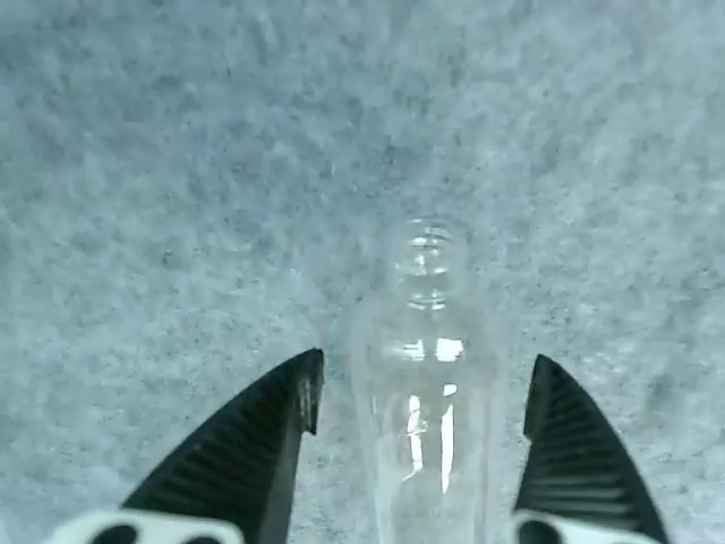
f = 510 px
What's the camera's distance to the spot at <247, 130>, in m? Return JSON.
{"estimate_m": 0.13}
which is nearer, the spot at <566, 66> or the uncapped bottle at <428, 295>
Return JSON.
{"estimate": "spot at <566, 66>"}
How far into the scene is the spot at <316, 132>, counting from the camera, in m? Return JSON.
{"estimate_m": 0.13}
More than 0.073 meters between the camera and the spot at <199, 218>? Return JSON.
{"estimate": true}
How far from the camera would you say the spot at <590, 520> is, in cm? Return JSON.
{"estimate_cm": 8}
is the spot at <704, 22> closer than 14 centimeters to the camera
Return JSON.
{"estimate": true}
